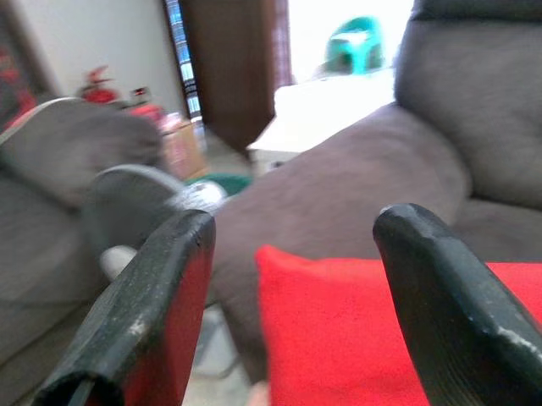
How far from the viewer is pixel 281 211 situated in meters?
0.452

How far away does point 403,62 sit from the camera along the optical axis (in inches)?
29.95

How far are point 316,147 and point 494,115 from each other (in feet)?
1.094

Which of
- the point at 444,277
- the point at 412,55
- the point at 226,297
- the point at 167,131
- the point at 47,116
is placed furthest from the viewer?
the point at 167,131

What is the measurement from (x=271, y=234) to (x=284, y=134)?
0.764m

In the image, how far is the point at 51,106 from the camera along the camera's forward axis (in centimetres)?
92.4

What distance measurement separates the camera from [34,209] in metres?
0.764

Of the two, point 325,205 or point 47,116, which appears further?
point 47,116

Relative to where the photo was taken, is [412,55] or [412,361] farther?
[412,55]

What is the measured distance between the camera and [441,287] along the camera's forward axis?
6.6cm

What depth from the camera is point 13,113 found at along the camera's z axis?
0.935 metres

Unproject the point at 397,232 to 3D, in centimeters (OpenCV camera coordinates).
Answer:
(3.2, 0.8, 8.9)

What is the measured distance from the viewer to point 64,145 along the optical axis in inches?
30.95

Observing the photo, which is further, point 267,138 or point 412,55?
point 267,138

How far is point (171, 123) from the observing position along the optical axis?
42.13 inches

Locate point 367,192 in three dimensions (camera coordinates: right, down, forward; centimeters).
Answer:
(13.5, -1.3, 50.4)

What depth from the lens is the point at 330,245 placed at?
16.83 inches

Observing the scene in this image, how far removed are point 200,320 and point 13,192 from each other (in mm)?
949

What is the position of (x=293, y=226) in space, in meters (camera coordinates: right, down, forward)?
(0.024, 0.031, 0.434)

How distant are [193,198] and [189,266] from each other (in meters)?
0.522

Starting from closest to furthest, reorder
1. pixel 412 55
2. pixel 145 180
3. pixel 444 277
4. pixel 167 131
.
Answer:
pixel 444 277 → pixel 145 180 → pixel 412 55 → pixel 167 131

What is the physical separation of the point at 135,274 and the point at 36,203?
885 mm

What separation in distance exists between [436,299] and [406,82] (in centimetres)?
78.5
